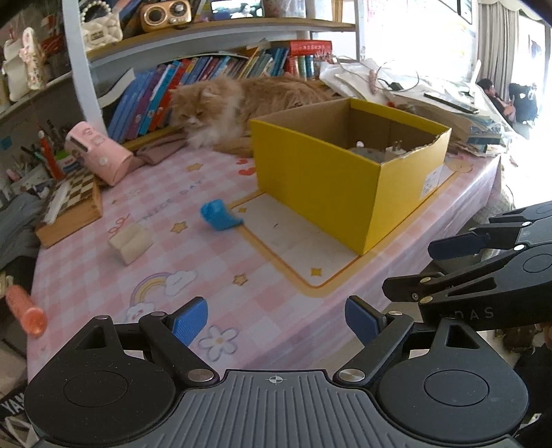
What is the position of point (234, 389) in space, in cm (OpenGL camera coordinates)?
(-1.1, -3.7, -5.5)

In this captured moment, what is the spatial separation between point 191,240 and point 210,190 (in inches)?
4.96

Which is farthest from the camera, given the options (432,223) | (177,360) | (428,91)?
(428,91)

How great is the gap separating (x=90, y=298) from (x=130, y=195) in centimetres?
24.9

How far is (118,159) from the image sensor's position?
44.5cm

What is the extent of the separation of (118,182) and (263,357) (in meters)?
0.51

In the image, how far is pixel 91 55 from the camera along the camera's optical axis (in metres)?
0.37

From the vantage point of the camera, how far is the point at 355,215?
26.9cm

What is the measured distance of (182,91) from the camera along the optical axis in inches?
19.86

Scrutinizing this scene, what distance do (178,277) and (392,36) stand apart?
1814mm

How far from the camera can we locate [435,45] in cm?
138.7

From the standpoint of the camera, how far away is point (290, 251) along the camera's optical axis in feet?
1.01

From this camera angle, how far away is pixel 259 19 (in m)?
0.54

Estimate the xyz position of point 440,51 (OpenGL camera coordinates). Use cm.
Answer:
(141.9, 161.8, -146.1)

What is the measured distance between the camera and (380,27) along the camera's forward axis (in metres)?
1.07

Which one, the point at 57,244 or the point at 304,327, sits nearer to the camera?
the point at 304,327

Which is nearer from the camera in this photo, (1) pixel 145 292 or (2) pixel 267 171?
(1) pixel 145 292

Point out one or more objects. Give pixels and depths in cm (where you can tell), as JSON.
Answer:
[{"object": "cream block", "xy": [131, 243], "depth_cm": 30.3}, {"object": "pink cloth", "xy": [193, 248], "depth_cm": 32.2}, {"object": "orange tube", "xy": [26, 310]}, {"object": "cat", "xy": [235, 103], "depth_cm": 54.6}]
